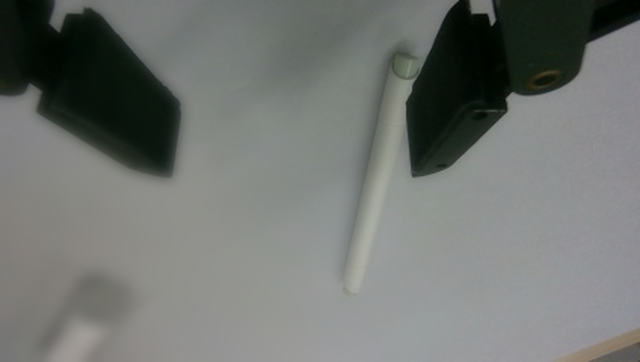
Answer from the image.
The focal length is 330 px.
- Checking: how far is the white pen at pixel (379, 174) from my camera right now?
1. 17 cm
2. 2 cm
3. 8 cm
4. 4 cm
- 1
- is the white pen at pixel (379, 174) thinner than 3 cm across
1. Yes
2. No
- 1
